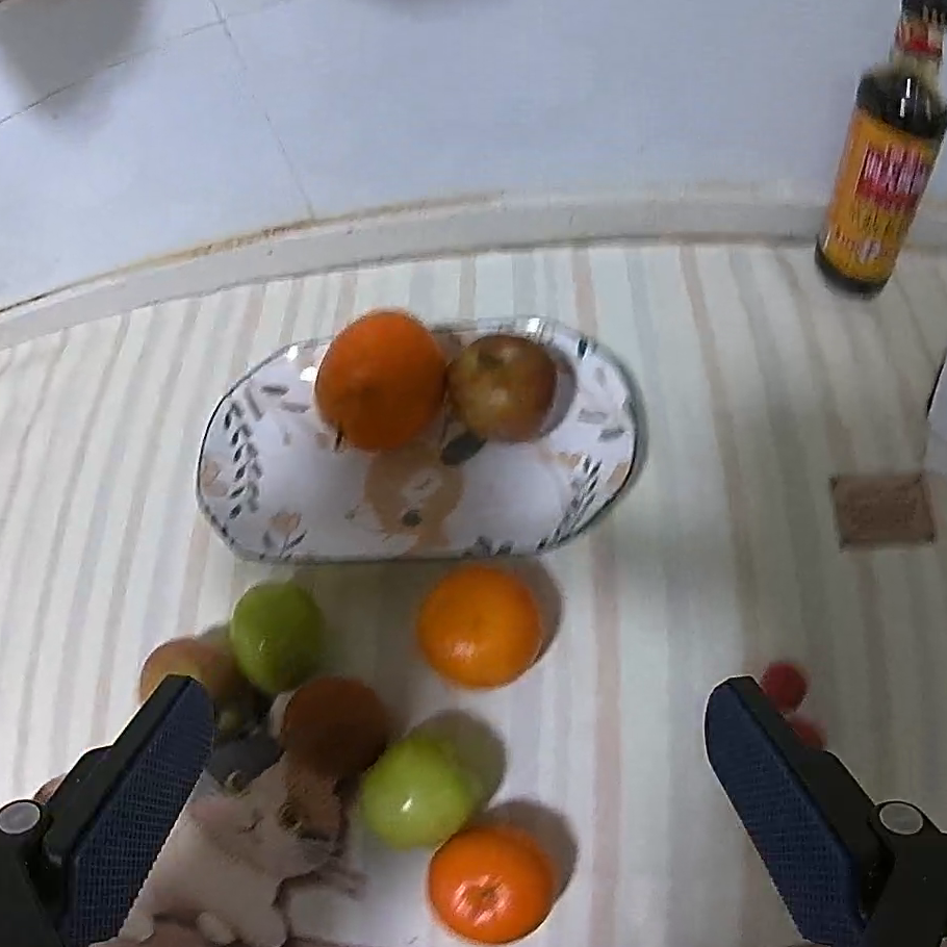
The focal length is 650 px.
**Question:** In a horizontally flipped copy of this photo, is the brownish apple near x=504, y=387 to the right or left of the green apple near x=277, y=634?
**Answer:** left

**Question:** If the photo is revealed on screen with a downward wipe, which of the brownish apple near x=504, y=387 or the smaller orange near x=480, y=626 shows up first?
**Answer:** the brownish apple

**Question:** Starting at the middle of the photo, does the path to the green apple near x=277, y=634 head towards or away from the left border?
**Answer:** towards

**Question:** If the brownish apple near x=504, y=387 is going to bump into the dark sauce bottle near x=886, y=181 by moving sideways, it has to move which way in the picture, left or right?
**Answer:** right

